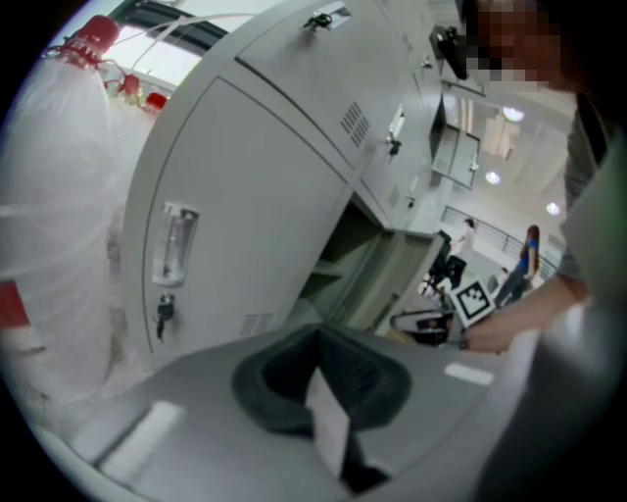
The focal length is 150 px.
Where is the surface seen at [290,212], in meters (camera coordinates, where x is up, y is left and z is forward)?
(0.062, 0.036, 0.230)

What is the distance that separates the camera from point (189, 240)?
153 millimetres

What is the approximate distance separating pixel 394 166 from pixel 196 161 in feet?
1.459

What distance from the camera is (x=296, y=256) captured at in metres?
0.286

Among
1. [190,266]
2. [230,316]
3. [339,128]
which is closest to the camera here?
[190,266]

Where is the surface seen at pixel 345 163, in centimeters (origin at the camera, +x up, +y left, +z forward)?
(16.2, -6.0, 24.7)

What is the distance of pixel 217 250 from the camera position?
182 millimetres

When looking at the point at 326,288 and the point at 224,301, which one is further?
the point at 326,288

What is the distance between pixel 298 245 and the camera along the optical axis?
27.6 cm

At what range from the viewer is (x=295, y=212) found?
236 millimetres

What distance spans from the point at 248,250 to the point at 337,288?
17.59 inches

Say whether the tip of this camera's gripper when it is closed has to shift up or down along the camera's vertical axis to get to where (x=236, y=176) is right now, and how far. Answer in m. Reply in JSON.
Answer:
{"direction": "up", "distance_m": 0.143}

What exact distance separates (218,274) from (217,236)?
0.060 metres

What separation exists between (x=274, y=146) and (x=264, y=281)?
0.722ft

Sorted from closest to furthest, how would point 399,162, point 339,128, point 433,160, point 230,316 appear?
point 339,128
point 230,316
point 399,162
point 433,160

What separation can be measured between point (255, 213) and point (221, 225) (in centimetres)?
4.8

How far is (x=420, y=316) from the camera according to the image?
0.226 meters

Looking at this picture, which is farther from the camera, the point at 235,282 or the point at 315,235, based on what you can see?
the point at 315,235

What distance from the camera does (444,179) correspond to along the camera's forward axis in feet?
1.965

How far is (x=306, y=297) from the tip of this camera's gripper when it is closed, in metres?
0.583

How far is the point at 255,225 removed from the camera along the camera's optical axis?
0.667ft

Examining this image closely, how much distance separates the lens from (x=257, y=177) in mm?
173

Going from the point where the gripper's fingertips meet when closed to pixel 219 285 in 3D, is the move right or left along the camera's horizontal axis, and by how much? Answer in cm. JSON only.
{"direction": "left", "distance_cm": 15.4}

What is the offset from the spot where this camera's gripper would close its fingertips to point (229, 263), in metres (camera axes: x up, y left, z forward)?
(0.035, 0.131, 0.093)

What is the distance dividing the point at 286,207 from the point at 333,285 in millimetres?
448

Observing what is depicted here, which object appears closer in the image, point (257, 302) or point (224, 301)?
point (224, 301)

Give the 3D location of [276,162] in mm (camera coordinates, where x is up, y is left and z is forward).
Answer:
(119, 48, 178)
